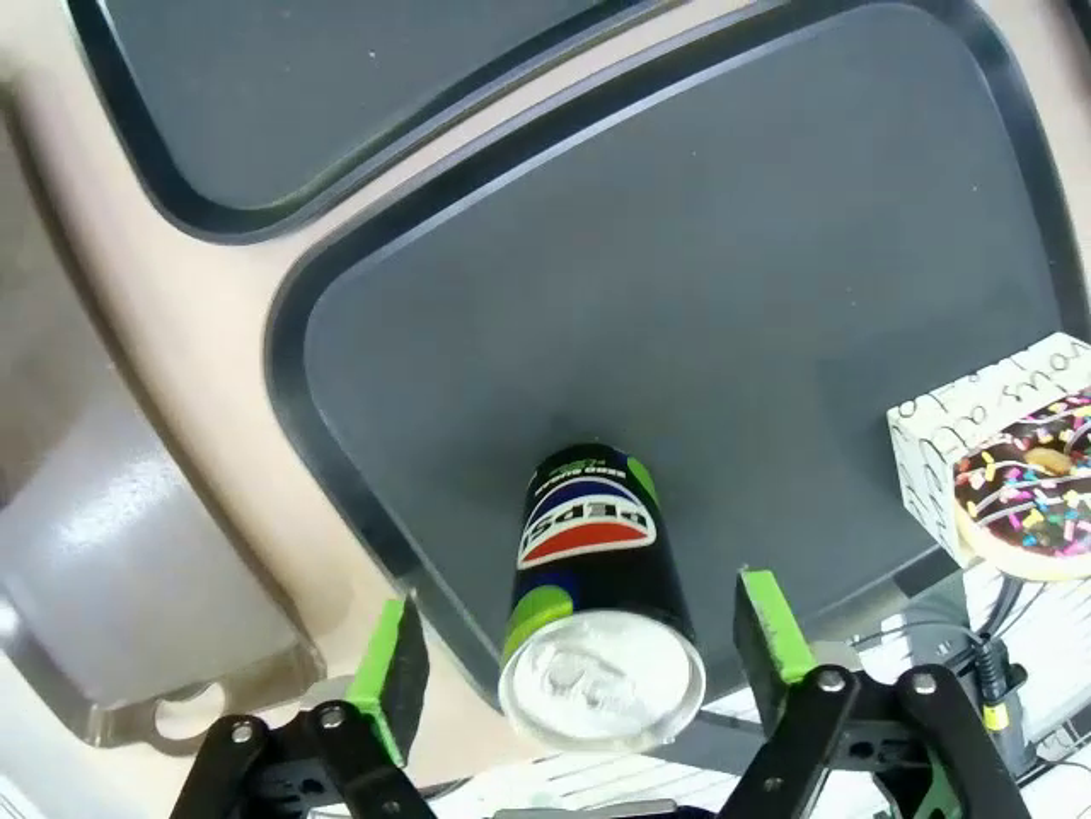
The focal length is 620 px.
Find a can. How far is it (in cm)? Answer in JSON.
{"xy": [604, 669], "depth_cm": 14.2}
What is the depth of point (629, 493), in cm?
19.9
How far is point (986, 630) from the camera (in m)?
0.45
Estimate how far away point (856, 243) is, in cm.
21.1
